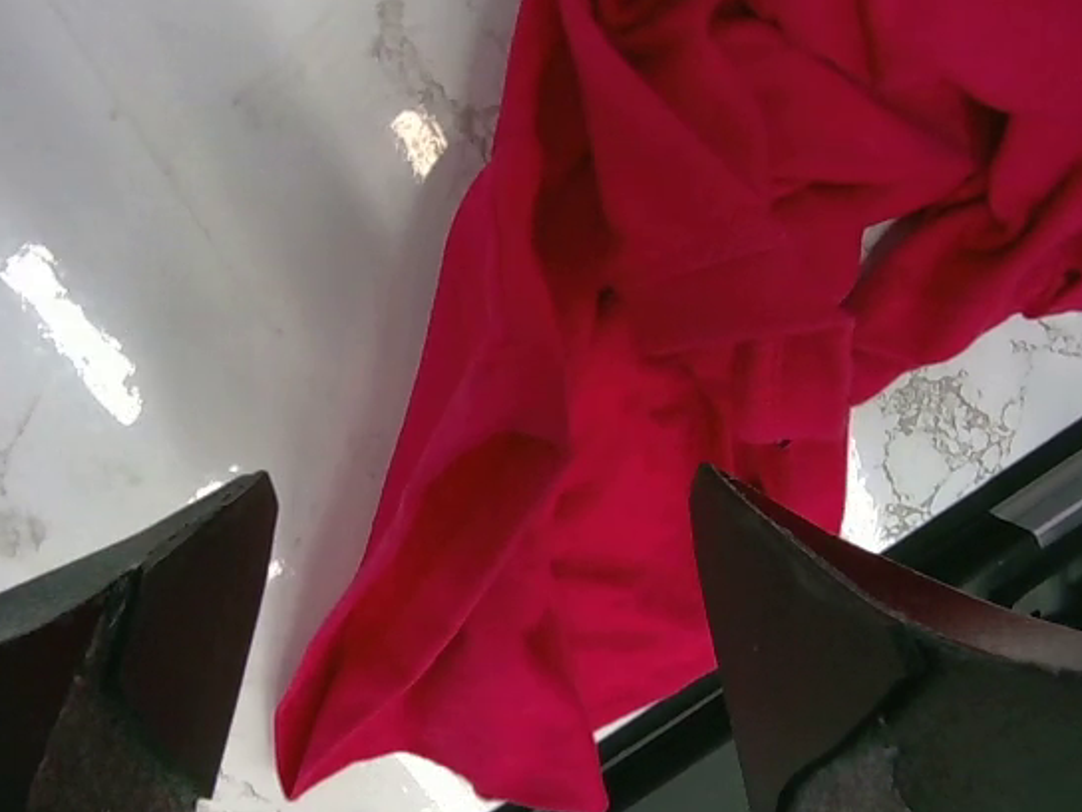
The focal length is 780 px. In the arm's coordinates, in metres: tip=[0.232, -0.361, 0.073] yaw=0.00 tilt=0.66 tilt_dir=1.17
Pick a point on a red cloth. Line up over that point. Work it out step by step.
Red cloth: pixel (742, 88)
Spot straight below the gripper: (452, 458)
Gap right in the picture ≈ 0.063 m
Gap up in the picture ≈ 0.076 m
Picture right, in the arm's axes = (cos(yaw), sin(yaw)) = (cos(0.00), sin(0.00)) = (1.000, 0.000)
Picture up, in the arm's axes = (-sin(yaw), cos(yaw)) = (0.000, 1.000)
Move = gap right · picture right + gap up · picture up = 0.063 · (1.000, 0.000) + 0.076 · (0.000, 1.000) = (0.063, 0.076) m
Goal = tip + move = (0.232, -0.361) + (0.063, 0.076) = (0.295, -0.285) m
Distance to move = √(0.063² + 0.076²) = 0.099 m
Lined up to begin with (within 0.02 m)? 0.099 ≥ 0.02, so no
